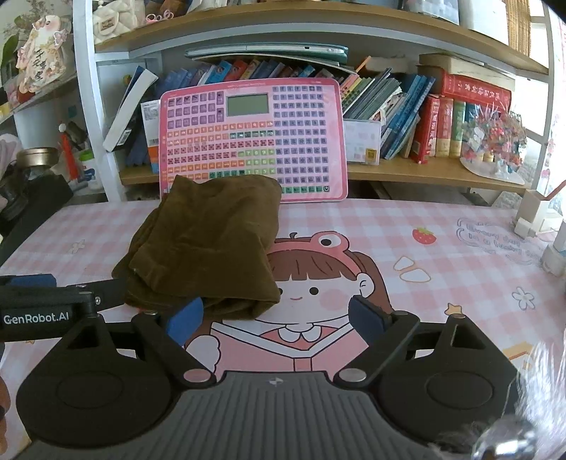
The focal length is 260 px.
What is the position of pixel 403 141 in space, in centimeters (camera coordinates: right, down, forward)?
(24.9, -18.4, 44.8)

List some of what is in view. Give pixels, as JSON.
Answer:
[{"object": "cloth", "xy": [205, 244]}]

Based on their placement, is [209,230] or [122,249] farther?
[122,249]

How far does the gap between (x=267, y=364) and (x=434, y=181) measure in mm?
429

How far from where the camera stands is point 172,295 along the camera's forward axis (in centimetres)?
22.3

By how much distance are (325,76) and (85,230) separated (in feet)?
1.697

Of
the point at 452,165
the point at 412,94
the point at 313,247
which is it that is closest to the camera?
the point at 313,247

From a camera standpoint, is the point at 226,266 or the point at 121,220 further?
the point at 121,220

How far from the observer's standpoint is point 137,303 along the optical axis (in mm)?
246

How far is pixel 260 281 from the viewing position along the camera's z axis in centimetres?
21.8

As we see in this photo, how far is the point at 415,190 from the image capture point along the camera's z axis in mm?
468

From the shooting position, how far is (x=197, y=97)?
390 millimetres

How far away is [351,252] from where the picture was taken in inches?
12.33

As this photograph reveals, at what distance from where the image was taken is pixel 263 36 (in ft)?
1.348

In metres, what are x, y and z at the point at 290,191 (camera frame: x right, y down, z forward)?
(0.024, -0.071, 0.413)

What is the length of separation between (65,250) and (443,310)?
0.541m

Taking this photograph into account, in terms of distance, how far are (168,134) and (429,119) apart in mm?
476

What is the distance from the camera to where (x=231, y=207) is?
0.970 feet
